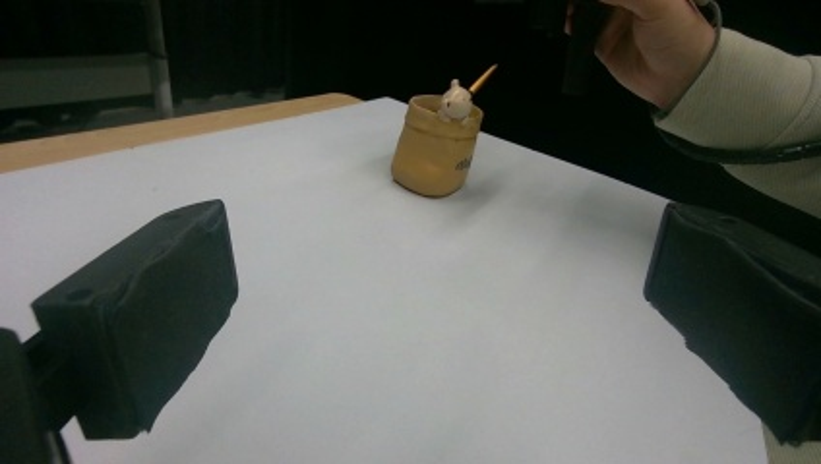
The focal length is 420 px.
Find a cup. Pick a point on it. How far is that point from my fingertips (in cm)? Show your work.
Where the fingertips would meet: at (429, 214), depth ~ 10.8 cm
Cup: at (436, 145), depth ~ 38.0 cm
Forward = object depth - fingertip depth = 38.0 - 10.8 = 27.2 cm
Right of the fingertips ~ 1.9 cm
Down from the fingertips ~ -7.4 cm
Straight-line distance = sqrt(forward**2 + right**2 + down**2) = sqrt(27.2**2 + 1.9**2 + (-7.4)**2) = 28.3 cm
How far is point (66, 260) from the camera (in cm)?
24.6
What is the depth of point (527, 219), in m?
0.408
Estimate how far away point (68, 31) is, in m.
1.661
